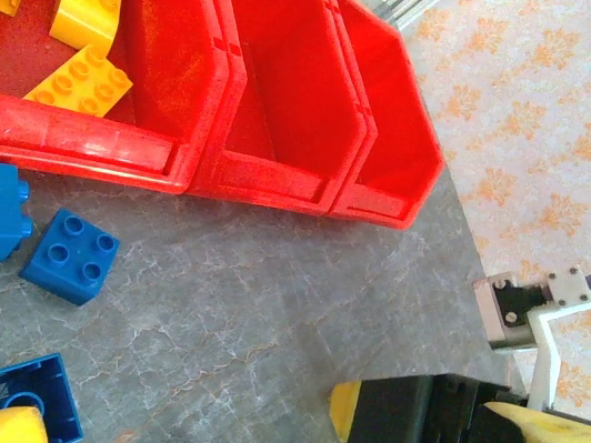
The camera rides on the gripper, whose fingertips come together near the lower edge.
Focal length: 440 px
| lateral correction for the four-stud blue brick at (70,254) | left |
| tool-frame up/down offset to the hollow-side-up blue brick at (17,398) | 3.1cm down |
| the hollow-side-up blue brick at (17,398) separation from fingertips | 9.5cm |
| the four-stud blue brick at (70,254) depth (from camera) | 19.3cm |
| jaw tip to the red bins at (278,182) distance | 20.5cm |
